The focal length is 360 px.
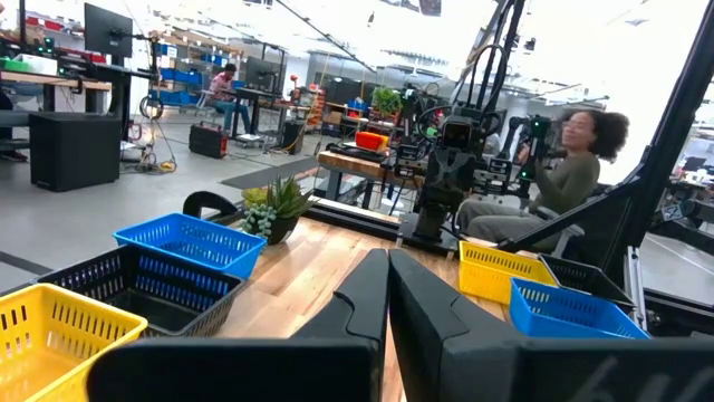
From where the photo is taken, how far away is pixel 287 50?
4583 mm

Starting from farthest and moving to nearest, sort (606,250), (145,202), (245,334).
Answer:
(145,202) → (606,250) → (245,334)

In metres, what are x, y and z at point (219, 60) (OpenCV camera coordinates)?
(-1.779, -1.815, 4.551)

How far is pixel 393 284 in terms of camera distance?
3.44 inches

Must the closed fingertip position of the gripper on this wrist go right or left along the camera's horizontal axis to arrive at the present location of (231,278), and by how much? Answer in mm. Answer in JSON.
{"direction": "left", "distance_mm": 157}

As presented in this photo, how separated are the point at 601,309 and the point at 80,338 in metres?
0.649

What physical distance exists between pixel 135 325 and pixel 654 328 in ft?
2.845

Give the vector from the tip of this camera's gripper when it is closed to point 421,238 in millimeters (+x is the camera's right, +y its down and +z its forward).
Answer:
(119, 53, 653)

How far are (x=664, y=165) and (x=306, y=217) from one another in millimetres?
699

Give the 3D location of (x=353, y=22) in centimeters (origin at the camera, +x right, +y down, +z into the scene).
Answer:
(-7.7, -214.8, 426.4)

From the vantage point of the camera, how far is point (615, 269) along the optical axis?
697 millimetres

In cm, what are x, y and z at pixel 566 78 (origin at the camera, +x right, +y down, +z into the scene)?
(211.1, -128.1, 366.0)

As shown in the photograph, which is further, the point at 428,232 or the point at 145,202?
the point at 145,202

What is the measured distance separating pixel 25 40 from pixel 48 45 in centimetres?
18.2

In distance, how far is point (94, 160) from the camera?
9.993 feet

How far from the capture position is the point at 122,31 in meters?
3.621

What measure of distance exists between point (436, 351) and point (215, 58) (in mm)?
5191

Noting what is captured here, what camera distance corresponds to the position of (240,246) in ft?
1.678

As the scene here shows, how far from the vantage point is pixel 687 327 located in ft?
2.232

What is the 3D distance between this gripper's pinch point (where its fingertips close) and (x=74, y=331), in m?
0.329

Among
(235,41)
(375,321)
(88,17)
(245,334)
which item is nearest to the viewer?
(375,321)

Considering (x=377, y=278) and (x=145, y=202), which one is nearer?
(x=377, y=278)

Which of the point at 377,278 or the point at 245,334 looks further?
the point at 245,334

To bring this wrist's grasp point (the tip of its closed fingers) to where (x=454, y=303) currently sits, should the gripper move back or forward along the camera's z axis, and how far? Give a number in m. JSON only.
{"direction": "back", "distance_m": 0.039}

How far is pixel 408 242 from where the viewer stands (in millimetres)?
760

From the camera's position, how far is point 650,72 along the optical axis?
11.004 ft

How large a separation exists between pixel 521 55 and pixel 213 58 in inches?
143.10
